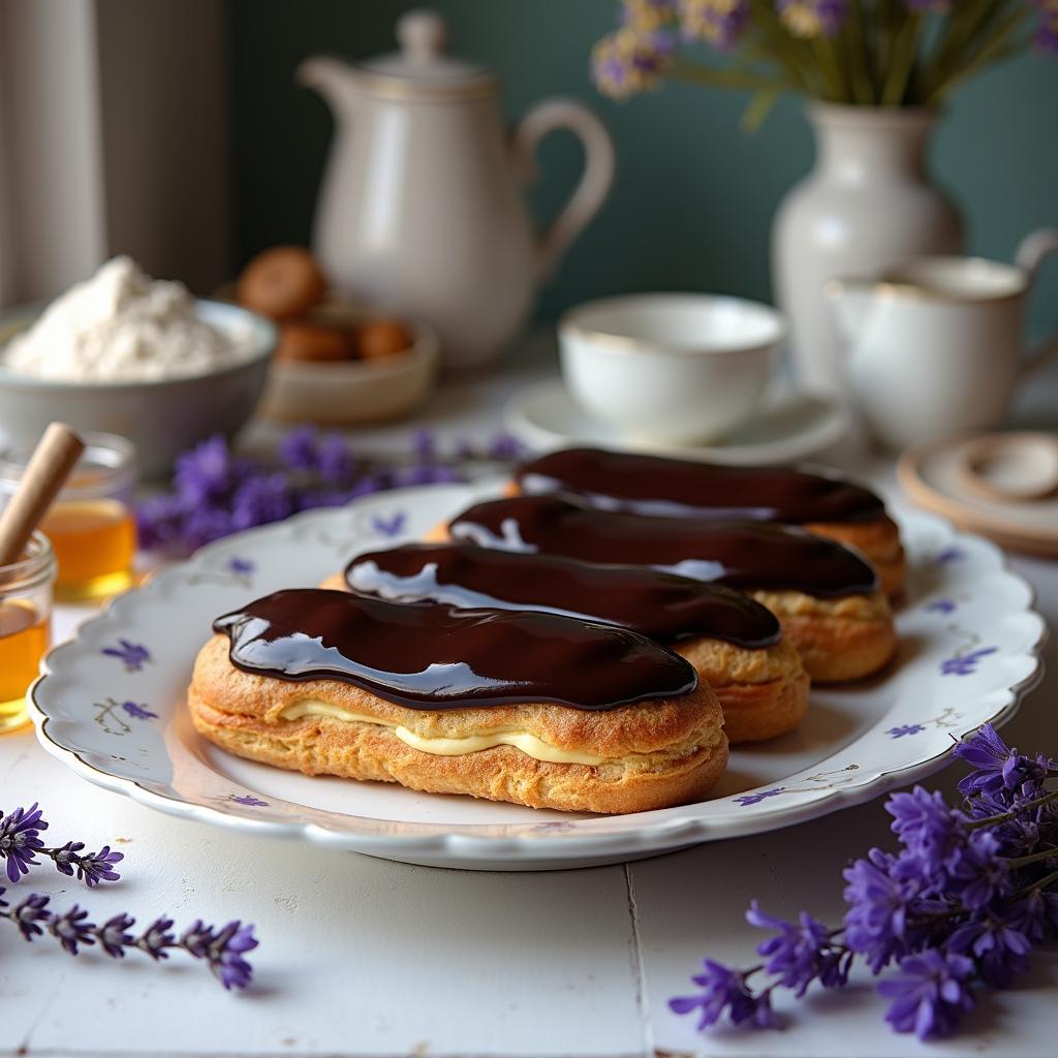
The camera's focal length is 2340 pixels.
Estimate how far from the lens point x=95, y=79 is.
1121mm
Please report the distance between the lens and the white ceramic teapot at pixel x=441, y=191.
1157mm
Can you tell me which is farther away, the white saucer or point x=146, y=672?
the white saucer
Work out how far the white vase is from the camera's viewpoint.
1125mm
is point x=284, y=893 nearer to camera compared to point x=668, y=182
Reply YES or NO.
YES
